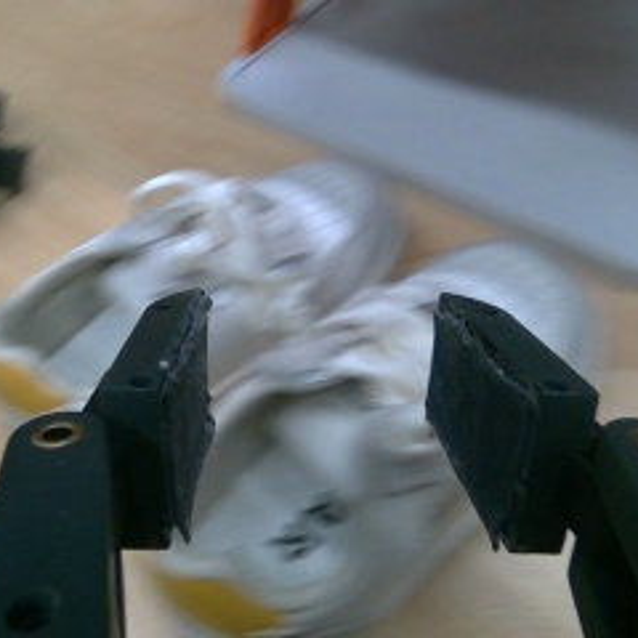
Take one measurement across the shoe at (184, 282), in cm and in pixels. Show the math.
Physical size: about 14.8 cm
Edge pixels: (1, 402), (357, 170)
Size in the image = sqrt((357 - 1)^2 + (402 - 170)^2) = 425 px
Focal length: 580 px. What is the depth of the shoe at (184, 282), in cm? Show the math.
Distance = focal length * physical size / size in the image = 580 * 14.8 / 425 = 20.2 cm
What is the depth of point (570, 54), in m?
0.276
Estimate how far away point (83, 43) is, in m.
0.374
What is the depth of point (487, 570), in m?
0.169
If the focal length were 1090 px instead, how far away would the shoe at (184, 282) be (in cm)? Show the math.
Distance = focal length * physical size / size in the image = 1090 * 14.8 / 425 = 38.0 cm
